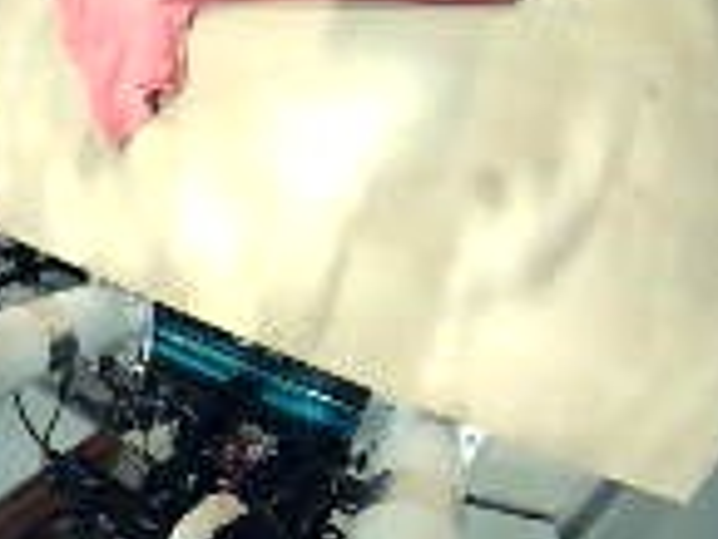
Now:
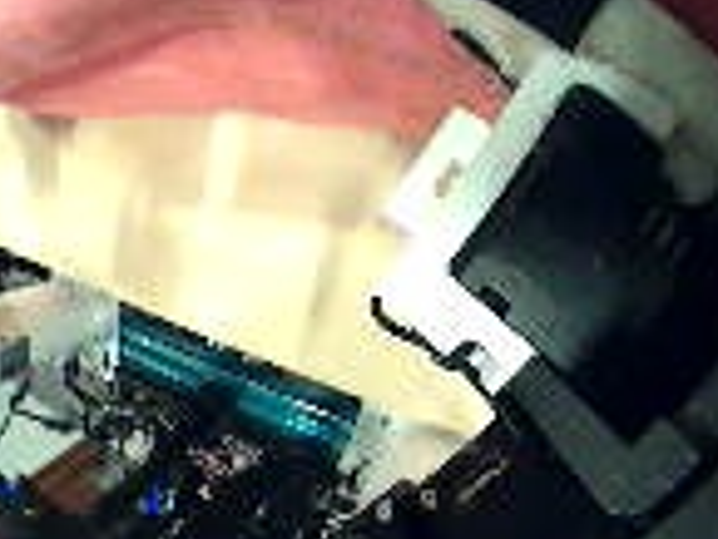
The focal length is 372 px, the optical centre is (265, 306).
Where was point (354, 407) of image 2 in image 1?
[363, 397]
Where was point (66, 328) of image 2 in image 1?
[106, 326]
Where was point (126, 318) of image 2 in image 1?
[160, 317]
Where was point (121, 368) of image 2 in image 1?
[150, 363]
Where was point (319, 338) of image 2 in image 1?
[331, 336]
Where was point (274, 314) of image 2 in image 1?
[291, 314]
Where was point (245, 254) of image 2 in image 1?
[270, 265]
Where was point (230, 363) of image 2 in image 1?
[254, 358]
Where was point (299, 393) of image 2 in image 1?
[314, 384]
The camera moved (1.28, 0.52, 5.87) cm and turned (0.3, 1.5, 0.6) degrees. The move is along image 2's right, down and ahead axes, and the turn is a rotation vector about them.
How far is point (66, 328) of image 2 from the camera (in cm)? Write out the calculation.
In image 1: (106, 326)
Lens distortion: too large to triangulate
Depth by eye ≈ 41.7 cm
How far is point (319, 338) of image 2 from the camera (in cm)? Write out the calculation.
In image 1: (331, 336)
Lens distortion: small
With the camera's turn undone = (331, 336) rotated by (-0.3, -1.5, -0.6) degrees = (321, 337)
Parallax in x = 321 - 319 = 2 px, too small to triangulate
Depth by eye ≈ 31.2 cm
